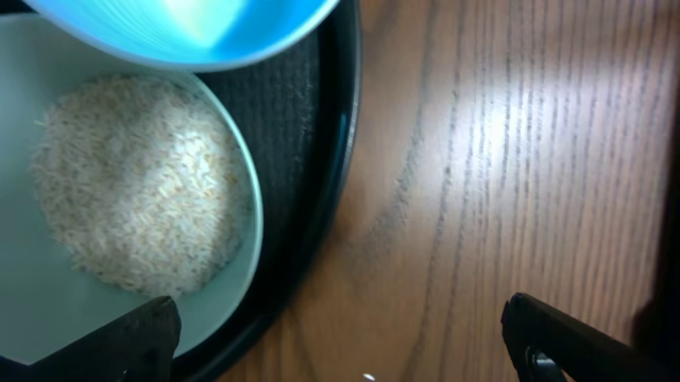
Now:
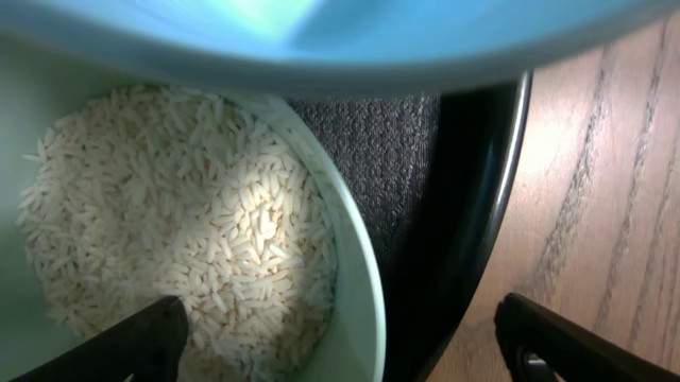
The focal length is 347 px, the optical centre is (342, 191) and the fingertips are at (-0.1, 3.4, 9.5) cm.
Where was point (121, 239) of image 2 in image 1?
[105, 178]
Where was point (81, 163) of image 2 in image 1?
[75, 127]
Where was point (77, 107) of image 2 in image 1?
[72, 88]
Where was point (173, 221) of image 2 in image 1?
[144, 164]
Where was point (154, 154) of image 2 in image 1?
[128, 120]
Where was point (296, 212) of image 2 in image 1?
[223, 157]
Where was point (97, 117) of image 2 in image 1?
[87, 95]
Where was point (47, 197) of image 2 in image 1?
[49, 152]
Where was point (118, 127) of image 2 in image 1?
[102, 103]
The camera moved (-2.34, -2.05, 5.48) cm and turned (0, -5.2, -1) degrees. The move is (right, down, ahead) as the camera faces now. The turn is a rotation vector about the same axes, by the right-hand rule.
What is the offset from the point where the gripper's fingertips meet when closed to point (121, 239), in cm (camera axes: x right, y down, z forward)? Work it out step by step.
Same point in image 1: (105, 178)
Lens distortion: small
Without the rotation = (105, 178) rotated by (0, 5.2, 1) degrees = (149, 175)
Shift in y = 175 - 239 = -64 px
Pixels from centre = 175 - 191 = -16 px
Depth = (focal length × move down - pixels from centre × move ahead) / shift = (347 × (-2.05) - (-16) × 5.48) / (-64) = (-711.35 - (-87.68)) / (-64) = -623.67 / (-64) = 9.7 cm
Right of the camera = (x - centre x) × depth / focal length = (121 - 342) × 9.7 / 347 = -6.2 cm
Down from the camera = (y - centre y) × depth / focal length = (239 - 191) × 9.7 / 347 = 1.3 cm
From the fingertips = (right, down, depth) - fingertips = (-6.2, 1.3, 9.7) - (-0.1, 3.4, 9.5) = (-6.1, -2.1, 0.2) cm
If I closed now, would that point be between the fingertips? no
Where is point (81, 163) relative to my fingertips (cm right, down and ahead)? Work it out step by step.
Same point in image 1: (75, 127)
Lens distortion: small
Without the rotation = (75, 127) rotated by (0, 5.2, 1) degrees = (123, 127)
Shift in x = 123 - 81 = 42 px
Pixels from centre = 123 - 342 = -219 px
Depth = (focal length × move right - pixels from centre × move ahead) / shift = (347 × (-2.34) - (-219) × 5.48) / 42 = (-811.98 - (-1200.12)) / 42 = 388.14 / 42 = 9.2 cm
Right of the camera ≈ -7.1 cm
Down from the camera ≈ -0.7 cm
From the fingertips = (right, down, depth) - fingertips = (-7.1, -0.7, 9.2) - (-0.1, 3.4, 9.5) = (-7.0, -4.1, -0.3) cm
If I closed now, would that point be between the fingertips? no
